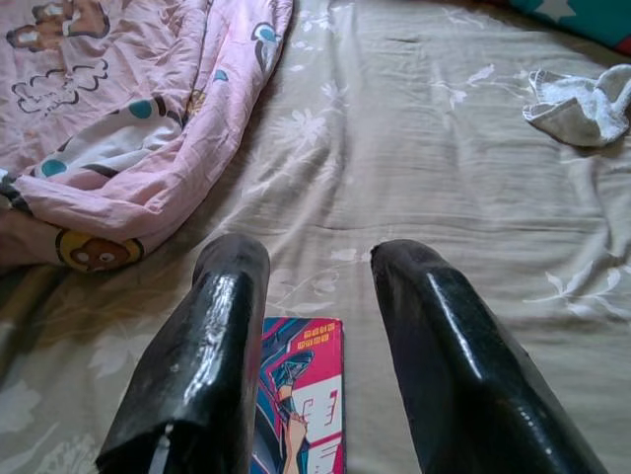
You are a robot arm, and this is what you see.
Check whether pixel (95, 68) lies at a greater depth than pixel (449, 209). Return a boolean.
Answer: true
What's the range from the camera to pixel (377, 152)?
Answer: approximately 20.8 inches
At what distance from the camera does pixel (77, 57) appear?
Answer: approximately 25.5 inches
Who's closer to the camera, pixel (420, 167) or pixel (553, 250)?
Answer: pixel (553, 250)
